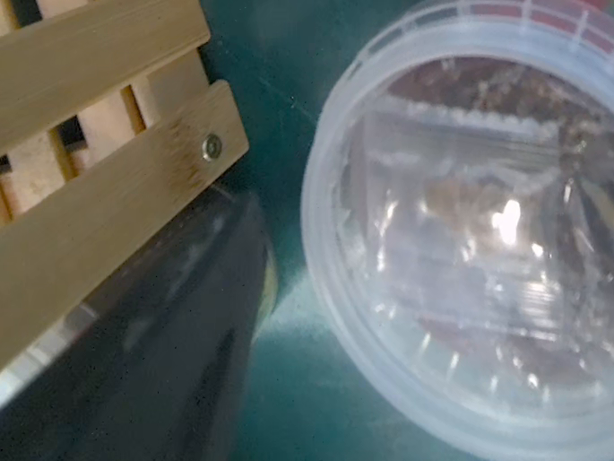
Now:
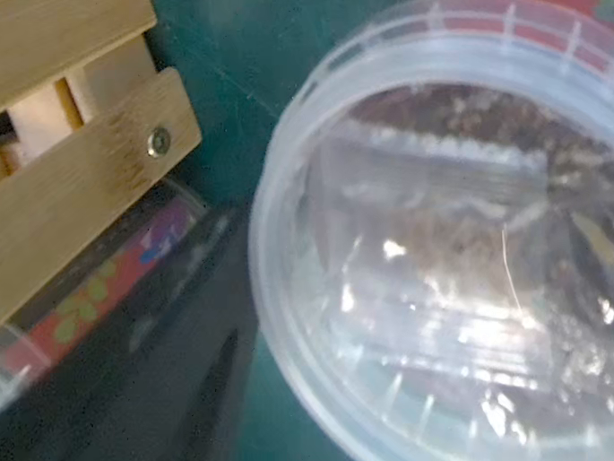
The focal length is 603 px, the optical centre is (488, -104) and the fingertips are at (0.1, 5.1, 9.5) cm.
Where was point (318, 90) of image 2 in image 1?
[362, 68]
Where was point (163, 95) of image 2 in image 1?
[215, 105]
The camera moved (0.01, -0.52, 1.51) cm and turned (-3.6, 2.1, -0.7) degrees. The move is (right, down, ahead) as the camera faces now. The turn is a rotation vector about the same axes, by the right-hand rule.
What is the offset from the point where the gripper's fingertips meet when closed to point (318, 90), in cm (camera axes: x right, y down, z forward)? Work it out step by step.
In image 1: (362, 68)
Lens distortion: small
Corrected for the turn = (362, 68) rotated by (3.6, -2.1, 0.7) degrees = (339, 27)
Parallax in y = 27 - 90 = -63 px
Pixels from centre = 27 - (-104) = 131 px
Depth = (focal length * move down - pixels from centre * move ahead) / parallax = (603 * (-0.52) - 131 * 1.51) / (-63) = (-313.56 - 197.81) / (-63) = -511.37 / (-63) = 8.1 cm
Right of the camera ~ -2.3 cm
Down from the camera ~ 2.4 cm
From the fingertips = (right, down, depth) - fingertips = (-2.3, 2.4, 8.1) - (0.1, 5.1, 9.5) = (-2.4, -2.7, -1.4) cm
Is that point where the fingertips would close? no
